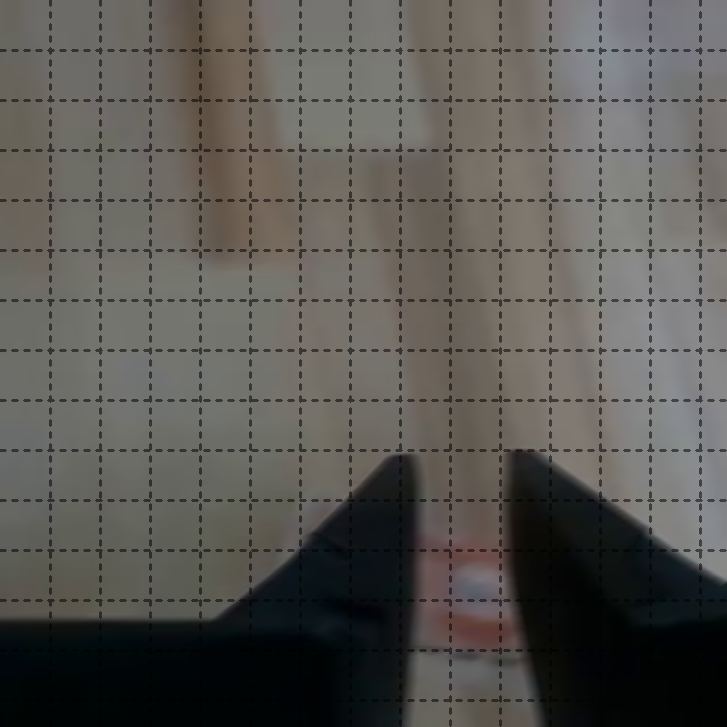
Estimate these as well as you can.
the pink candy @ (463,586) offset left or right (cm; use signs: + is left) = -0.8
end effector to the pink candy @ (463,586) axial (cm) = 3.0
